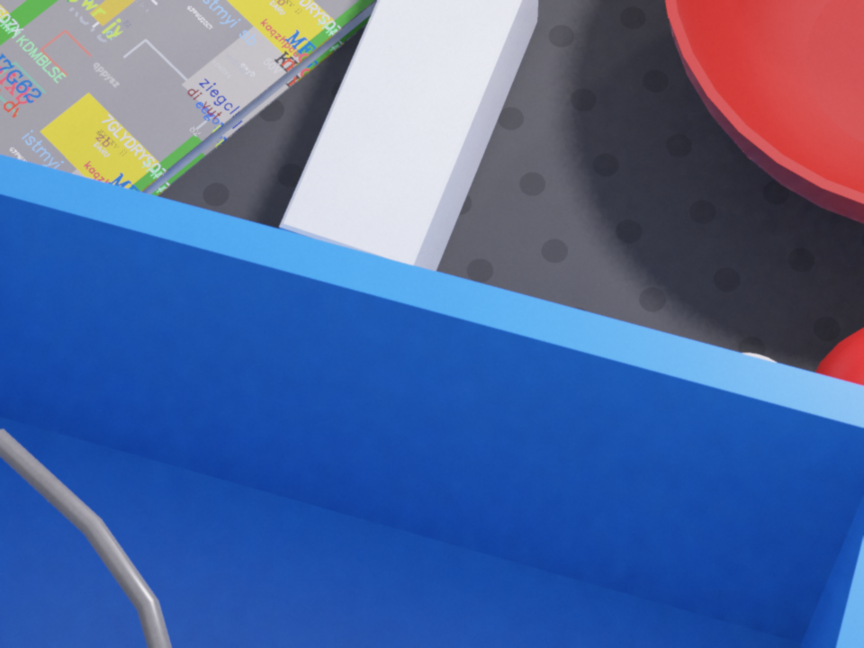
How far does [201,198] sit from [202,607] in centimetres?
13.2

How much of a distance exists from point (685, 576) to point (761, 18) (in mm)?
193

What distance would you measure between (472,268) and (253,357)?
5.63 inches

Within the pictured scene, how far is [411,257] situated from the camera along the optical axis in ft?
2.402

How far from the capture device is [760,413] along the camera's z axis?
58.3cm

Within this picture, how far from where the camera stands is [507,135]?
794 mm

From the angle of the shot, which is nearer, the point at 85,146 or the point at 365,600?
the point at 365,600

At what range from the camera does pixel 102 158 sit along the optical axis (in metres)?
0.781

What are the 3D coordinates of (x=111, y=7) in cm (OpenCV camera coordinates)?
(-10.0, -9.9, 80.2)

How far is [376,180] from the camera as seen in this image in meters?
0.742

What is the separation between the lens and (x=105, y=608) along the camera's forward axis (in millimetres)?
733

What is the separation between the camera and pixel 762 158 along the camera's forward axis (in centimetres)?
72.7

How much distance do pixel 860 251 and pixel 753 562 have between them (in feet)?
0.457

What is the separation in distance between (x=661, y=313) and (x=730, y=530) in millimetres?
124

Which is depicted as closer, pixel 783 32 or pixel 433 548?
pixel 433 548

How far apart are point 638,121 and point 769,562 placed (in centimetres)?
17.7

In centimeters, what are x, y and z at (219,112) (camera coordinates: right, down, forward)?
(-6.5, -6.5, 78.6)

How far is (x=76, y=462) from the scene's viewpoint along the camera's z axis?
750 mm

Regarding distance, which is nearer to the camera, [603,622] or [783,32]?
[603,622]

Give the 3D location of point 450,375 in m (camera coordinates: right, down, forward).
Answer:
(0.004, 0.013, 0.619)

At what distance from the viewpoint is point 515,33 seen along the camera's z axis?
0.774m
